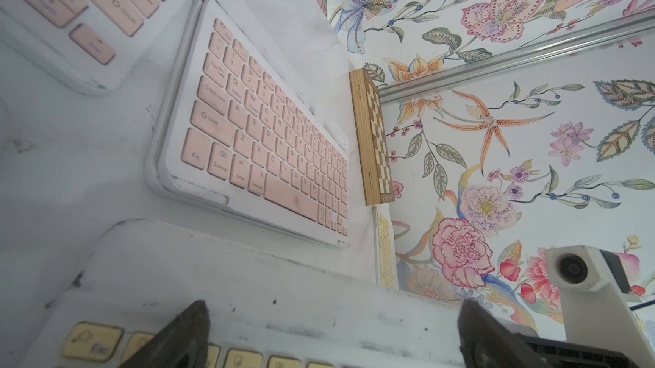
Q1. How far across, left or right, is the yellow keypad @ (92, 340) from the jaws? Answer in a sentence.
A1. Seen from the wrist camera, the yellow keypad @ (92, 340) is offset from the fingertips by 7.7 cm to the left.

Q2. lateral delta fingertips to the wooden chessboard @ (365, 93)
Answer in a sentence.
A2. To be in line with the wooden chessboard @ (365, 93), the fingertips should slide 5.5 cm to the right.

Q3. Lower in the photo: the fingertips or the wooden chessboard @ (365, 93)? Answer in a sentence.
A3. The fingertips are lower in the photo.

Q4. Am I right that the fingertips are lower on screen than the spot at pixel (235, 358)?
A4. No.

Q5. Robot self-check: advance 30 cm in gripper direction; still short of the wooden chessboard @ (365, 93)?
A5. yes

